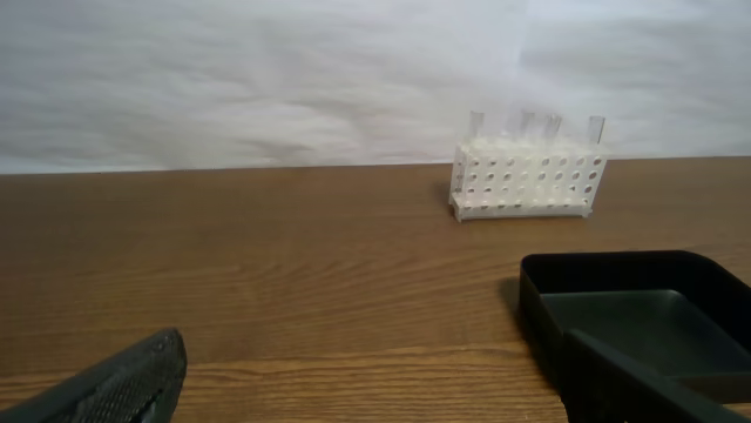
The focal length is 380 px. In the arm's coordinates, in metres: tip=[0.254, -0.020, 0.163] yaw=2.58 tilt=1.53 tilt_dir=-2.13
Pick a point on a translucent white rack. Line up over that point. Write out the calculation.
Translucent white rack: at (525, 175)
Spot straight below the gripper: below the image
Error right in the image ~ 0.178 m
Error up in the image ~ 0.358 m
Image right, in the arm's axes = (cos(yaw), sin(yaw)) = (cos(2.58), sin(2.58)) = (-0.846, 0.533)
Image up, in the arm's axes = (-sin(yaw), cos(yaw)) = (-0.533, -0.846)
Move = error right * image right + error up * image up = 0.178 * (-0.846, 0.533) + 0.358 * (-0.533, -0.846) = (-0.341, -0.208) m
Goal = tip + move = (0.254, -0.020) + (-0.341, -0.208) = (-0.087, -0.228) m
Distance to move = sqrt((-0.341)**2 + (-0.208)**2) = 0.399 m
Lined up before the move (within 0.02 m)? 0.399 >= 0.02, so no
